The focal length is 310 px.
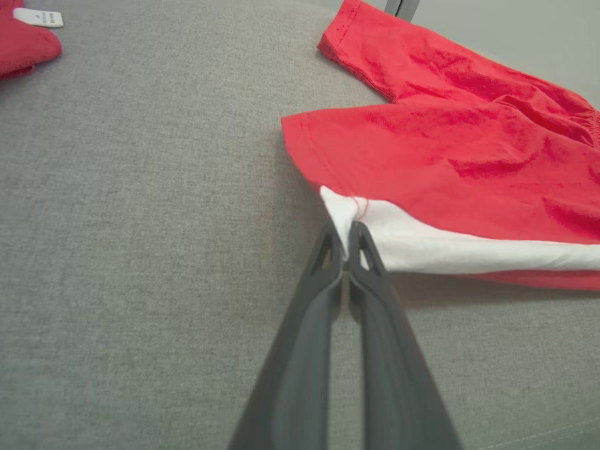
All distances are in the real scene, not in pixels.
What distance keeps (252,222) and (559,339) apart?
220mm

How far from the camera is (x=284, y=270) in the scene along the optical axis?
17.4cm

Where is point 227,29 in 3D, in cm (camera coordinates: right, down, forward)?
(-6.7, -18.1, 28.1)

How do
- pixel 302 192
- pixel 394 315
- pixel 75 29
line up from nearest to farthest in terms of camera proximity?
1. pixel 394 315
2. pixel 302 192
3. pixel 75 29

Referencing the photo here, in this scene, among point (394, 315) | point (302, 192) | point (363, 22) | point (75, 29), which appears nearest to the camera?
point (394, 315)

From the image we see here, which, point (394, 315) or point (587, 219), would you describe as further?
point (587, 219)

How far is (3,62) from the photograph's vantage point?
18.6 cm

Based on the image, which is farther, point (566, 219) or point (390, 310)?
point (566, 219)

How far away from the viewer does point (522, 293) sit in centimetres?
19.4

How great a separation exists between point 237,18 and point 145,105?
15.6 centimetres

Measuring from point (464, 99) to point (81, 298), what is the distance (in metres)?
0.329

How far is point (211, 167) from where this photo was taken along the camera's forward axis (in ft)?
0.640

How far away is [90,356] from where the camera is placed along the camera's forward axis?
14.4 cm

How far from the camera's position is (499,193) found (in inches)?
8.49

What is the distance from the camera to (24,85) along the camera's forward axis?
0.204 meters

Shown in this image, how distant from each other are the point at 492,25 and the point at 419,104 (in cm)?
72.0

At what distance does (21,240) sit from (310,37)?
28.5cm

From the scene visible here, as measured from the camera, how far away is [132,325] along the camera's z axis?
15.2cm

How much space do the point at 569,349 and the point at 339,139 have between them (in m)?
0.215

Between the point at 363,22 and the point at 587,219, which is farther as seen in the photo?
the point at 363,22

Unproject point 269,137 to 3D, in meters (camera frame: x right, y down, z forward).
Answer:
(-0.021, -0.061, 0.215)

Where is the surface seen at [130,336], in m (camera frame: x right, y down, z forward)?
(-0.078, 0.052, 0.150)

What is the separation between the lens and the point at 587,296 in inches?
7.99
